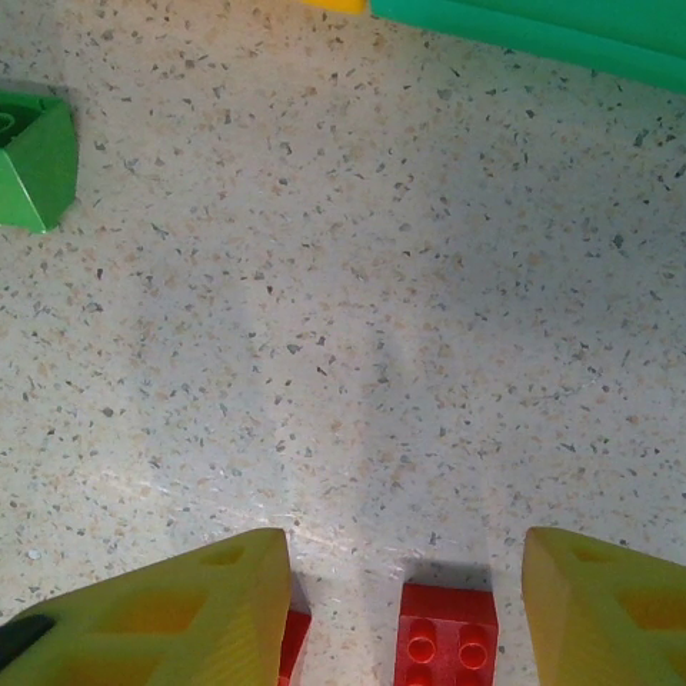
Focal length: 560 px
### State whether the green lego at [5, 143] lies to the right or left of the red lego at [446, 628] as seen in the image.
left

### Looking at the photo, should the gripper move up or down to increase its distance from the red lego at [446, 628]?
up

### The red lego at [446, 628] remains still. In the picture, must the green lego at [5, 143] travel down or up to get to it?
down

